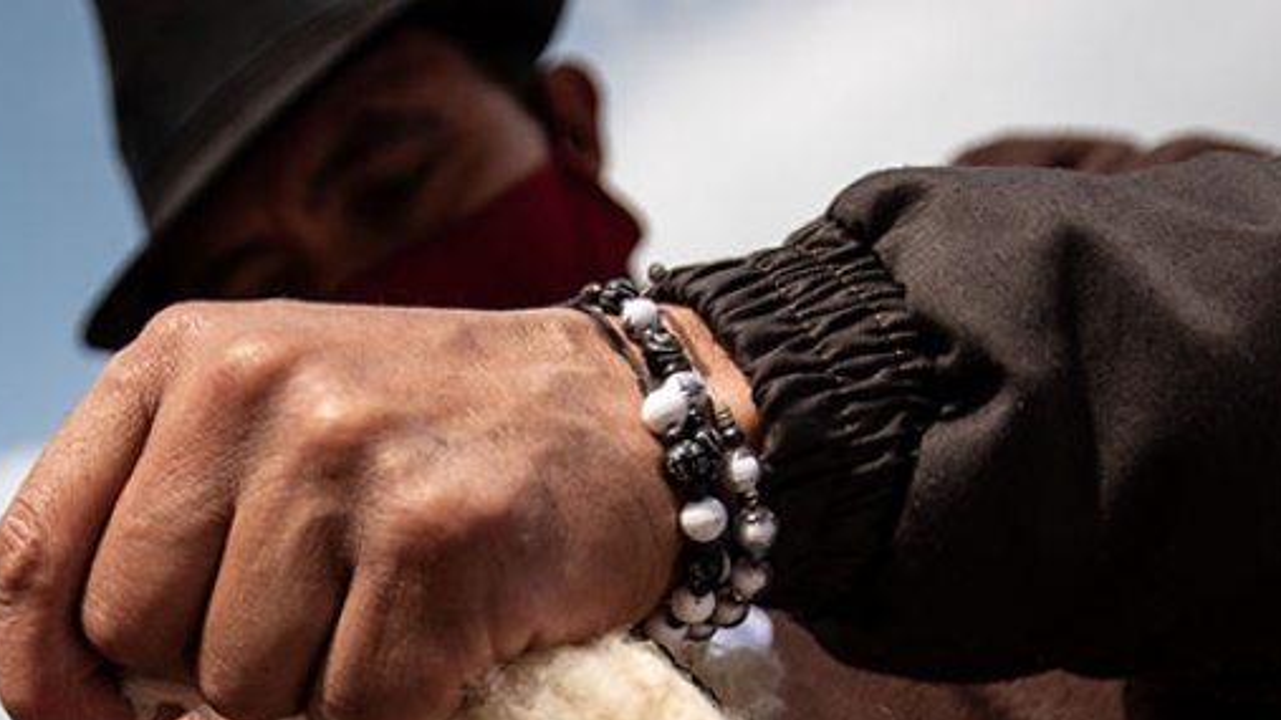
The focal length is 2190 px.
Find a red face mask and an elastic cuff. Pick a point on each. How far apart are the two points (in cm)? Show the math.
Red face mask: at (511, 248), depth ≈ 89.2 cm
Elastic cuff: at (822, 397), depth ≈ 42.4 cm
Gap across the image ≈ 9.1 cm
Depth gap = 89.2 − 42.4 = 46.8 cm
Straight-line distance = √(gap across the image² + depth gap²) = √(9.1² + 46.8²) = 47.7 cm
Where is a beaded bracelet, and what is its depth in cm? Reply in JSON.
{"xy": [693, 473], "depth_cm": 41.2}
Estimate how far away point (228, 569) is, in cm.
39.7
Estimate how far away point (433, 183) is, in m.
0.912
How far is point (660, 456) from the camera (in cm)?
41.4
